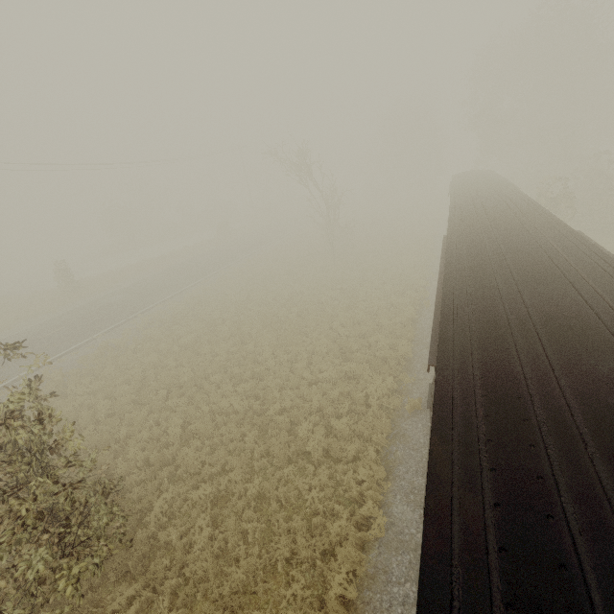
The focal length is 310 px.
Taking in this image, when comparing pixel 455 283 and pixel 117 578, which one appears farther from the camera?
pixel 117 578

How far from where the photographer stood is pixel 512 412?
3289 millimetres

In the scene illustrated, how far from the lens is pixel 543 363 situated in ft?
12.5

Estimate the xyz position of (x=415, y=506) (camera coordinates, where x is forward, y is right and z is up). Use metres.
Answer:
(7.42, 2.63, -4.81)

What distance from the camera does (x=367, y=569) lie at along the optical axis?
21.5ft

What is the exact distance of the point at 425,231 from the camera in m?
31.7

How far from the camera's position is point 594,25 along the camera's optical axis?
29.0 metres

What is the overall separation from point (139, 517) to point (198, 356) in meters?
7.63

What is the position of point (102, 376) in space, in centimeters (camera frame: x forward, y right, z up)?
(1498, -999, -339)

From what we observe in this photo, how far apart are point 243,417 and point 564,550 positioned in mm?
10655

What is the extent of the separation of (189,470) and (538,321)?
9.95m

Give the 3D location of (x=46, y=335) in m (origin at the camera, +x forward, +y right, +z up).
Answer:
(19.97, -16.94, -1.84)

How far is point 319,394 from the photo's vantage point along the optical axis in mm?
11727

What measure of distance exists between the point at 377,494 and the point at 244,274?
21457 millimetres

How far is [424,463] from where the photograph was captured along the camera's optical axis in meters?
8.38

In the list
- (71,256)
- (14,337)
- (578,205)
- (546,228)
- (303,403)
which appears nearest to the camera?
(546,228)

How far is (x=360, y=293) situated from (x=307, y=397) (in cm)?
1031

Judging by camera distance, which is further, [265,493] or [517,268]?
[265,493]

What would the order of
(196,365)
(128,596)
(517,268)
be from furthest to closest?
(196,365) > (128,596) > (517,268)

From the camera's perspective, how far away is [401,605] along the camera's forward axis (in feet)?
19.1

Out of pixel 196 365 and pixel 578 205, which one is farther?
pixel 578 205
